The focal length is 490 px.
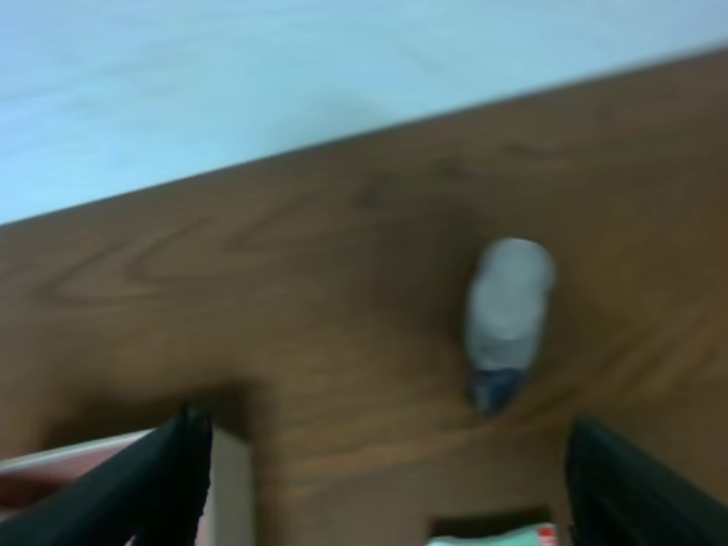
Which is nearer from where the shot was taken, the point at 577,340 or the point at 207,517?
the point at 207,517

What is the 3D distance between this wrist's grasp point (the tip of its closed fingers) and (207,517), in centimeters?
24.8

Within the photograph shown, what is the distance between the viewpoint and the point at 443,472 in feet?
1.216

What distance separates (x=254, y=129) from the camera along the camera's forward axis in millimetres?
511

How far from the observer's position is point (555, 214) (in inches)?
18.41

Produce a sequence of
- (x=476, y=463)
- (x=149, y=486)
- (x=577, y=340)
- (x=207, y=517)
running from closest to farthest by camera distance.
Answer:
(x=149, y=486), (x=207, y=517), (x=476, y=463), (x=577, y=340)

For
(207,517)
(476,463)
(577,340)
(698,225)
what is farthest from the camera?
(698,225)

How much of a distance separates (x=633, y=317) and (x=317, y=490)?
0.970 feet

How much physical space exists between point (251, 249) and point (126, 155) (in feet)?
0.525

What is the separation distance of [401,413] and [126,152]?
371 millimetres

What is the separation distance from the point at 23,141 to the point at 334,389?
0.368m

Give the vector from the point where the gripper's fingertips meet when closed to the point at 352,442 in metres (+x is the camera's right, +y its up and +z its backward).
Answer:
(-0.013, -0.099, -0.296)

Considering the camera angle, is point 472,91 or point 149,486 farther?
point 472,91

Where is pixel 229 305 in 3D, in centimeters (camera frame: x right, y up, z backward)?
(-12.5, -3.0, -46.6)

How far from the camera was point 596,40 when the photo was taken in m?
0.503

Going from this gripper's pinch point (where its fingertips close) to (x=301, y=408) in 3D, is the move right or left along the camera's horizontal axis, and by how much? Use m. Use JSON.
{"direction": "left", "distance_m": 0.056}

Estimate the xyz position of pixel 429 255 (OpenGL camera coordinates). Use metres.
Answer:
(0.063, 0.016, -0.464)

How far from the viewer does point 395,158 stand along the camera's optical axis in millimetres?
528

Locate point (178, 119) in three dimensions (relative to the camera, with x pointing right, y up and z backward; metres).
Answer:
(-0.178, 0.148, -0.480)

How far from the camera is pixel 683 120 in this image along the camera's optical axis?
503mm

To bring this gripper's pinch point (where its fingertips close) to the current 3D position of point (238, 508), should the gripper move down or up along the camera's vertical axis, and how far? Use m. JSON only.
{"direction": "down", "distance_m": 0.129}

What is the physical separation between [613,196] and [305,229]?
30.6cm

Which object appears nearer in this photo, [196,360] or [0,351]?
[196,360]

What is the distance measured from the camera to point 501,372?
315 millimetres

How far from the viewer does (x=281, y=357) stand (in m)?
0.433

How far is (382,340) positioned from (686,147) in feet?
1.215

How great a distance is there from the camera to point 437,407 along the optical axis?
39.5 centimetres
